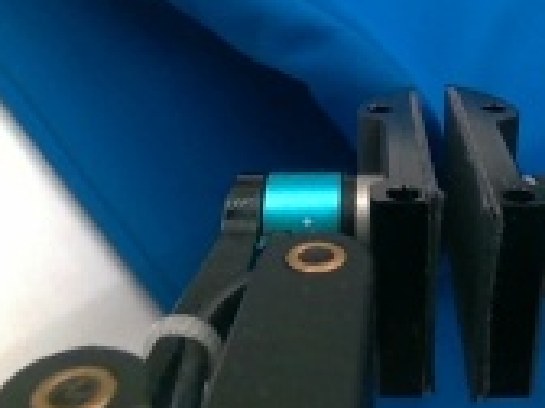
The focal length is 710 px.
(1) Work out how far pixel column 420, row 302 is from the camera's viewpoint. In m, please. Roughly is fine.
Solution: roughly 0.09 m
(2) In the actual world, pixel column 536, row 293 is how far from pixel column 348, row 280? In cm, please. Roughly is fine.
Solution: roughly 3 cm
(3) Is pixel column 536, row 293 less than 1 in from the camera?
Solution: no
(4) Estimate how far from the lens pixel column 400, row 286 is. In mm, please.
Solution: roughly 88 mm
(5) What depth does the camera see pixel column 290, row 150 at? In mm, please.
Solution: roughly 163 mm
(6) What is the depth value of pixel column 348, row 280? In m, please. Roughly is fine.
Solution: roughly 0.07 m
